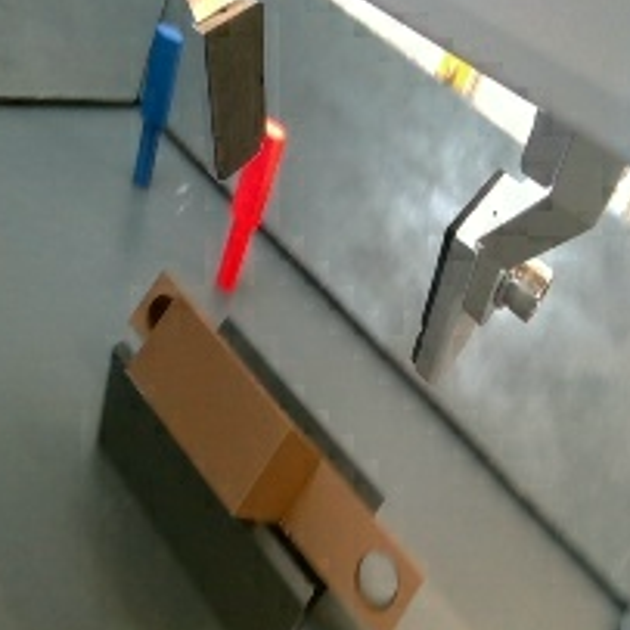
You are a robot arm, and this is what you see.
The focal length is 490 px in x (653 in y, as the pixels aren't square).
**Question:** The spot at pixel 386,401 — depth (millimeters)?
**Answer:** About 374 mm.

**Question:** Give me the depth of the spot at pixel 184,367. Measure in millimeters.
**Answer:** Depth: 175 mm.

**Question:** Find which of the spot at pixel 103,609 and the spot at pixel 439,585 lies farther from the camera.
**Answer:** The spot at pixel 439,585 is the farther one.

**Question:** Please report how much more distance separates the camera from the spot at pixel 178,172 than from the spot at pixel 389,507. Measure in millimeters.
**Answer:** About 161 mm further away.

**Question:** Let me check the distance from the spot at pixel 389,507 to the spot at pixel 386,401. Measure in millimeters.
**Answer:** ~82 mm

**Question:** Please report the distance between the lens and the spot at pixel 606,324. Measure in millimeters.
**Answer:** The depth is 393 mm.

